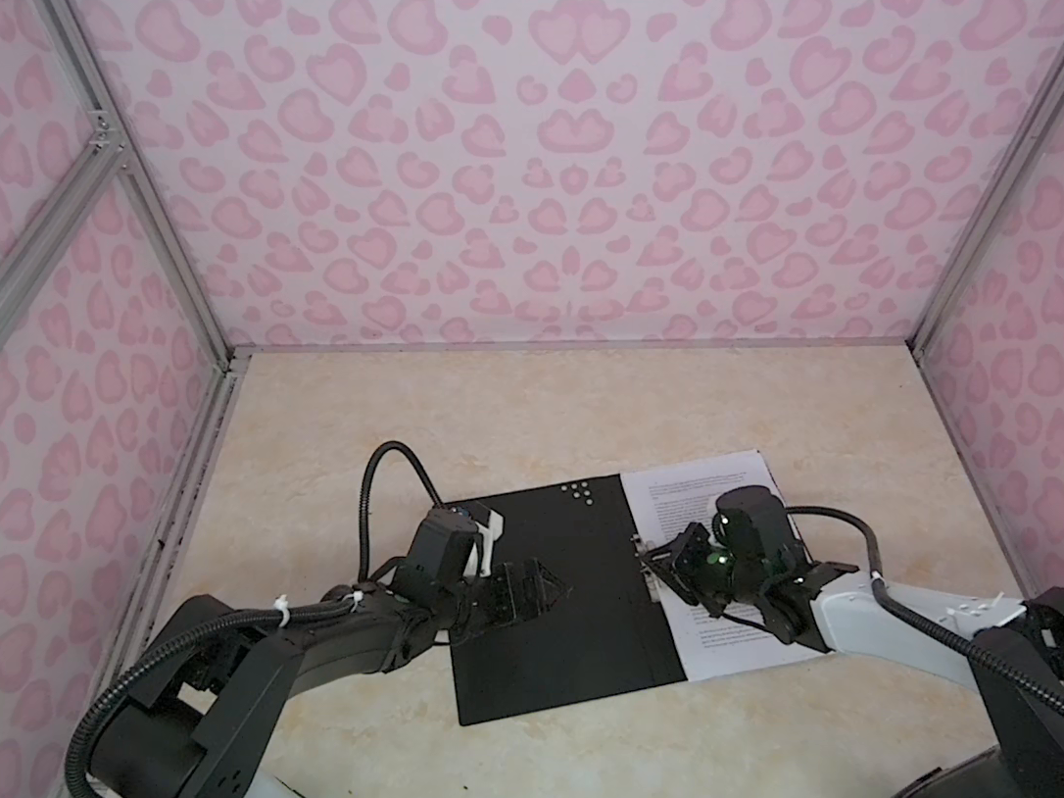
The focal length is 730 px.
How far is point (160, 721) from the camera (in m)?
0.461
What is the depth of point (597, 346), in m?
1.254
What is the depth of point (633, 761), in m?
0.822
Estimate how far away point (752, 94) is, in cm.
95.0
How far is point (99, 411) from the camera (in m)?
0.951
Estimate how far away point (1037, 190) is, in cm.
100.1
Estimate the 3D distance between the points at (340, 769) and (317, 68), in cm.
83.7
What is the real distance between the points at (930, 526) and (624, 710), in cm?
50.9
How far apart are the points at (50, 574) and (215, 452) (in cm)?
30.9
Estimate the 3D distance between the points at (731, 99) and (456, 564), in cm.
68.7
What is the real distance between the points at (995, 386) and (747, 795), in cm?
71.4
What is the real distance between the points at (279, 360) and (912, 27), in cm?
102.2
